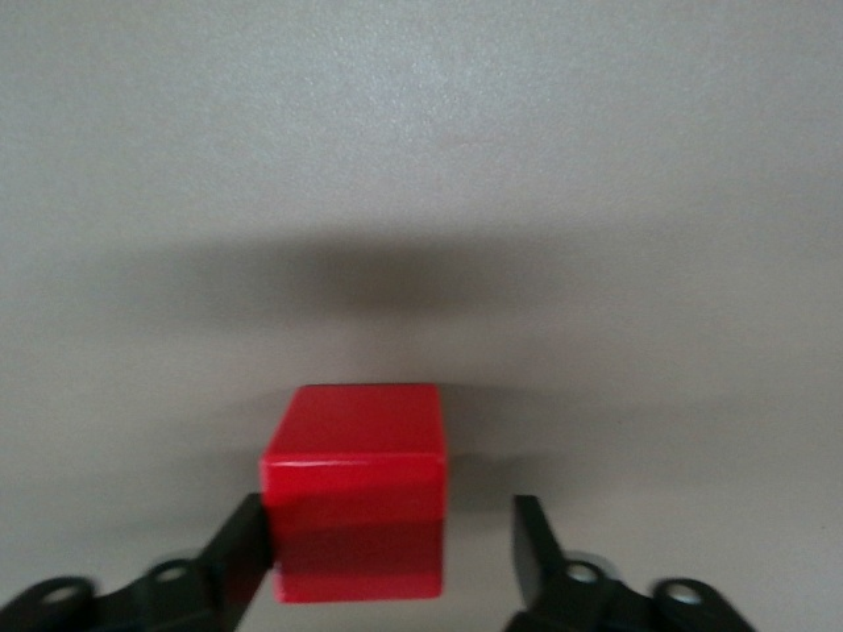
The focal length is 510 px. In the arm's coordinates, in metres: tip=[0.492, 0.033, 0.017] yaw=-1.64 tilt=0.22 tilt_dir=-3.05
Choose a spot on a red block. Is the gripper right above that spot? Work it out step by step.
Red block: pixel (356, 495)
Spot straight below the gripper: (393, 514)
Error right in the image ~ -0.008 m
Error up in the image ~ 0.024 m
Image right, in the arm's axes = (cos(yaw), sin(yaw)) = (cos(-1.64), sin(-1.64)) = (-0.069, -0.998)
Image up, in the arm's axes = (-sin(yaw), cos(yaw)) = (0.998, -0.069)
Move = error right * image right + error up * image up = -0.008 * (-0.069, -0.998) + 0.024 * (0.998, -0.069) = (0.025, 0.006) m
Goal = tip + move = (0.492, 0.033) + (0.025, 0.006) = (0.517, 0.039) m
Distance to move = sqrt(0.025**2 + 0.006**2) = 0.026 m
Lined up (within 0.02 m)? 0.026 >= 0.02, so no
